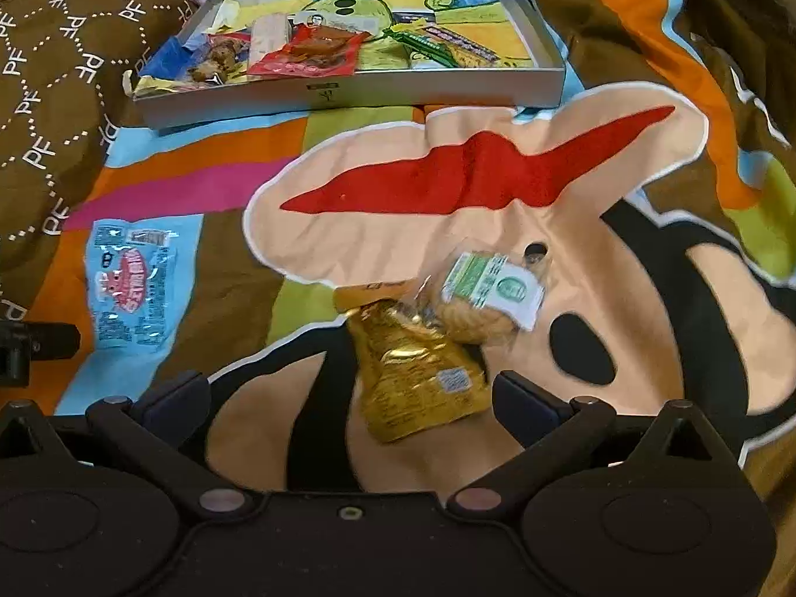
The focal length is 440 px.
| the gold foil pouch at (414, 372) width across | 5.6 centimeters. |
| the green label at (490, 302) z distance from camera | 20.1 centimeters. |
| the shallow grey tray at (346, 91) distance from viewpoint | 30.0 centimeters. |
